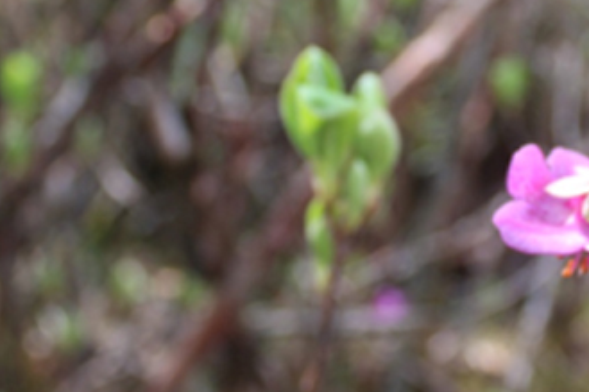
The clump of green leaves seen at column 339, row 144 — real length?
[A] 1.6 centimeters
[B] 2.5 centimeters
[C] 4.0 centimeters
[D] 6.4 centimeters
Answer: [C]
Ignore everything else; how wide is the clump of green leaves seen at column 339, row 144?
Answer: 1.9 centimeters
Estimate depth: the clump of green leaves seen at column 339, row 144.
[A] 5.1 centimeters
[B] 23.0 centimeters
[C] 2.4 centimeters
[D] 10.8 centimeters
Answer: [B]
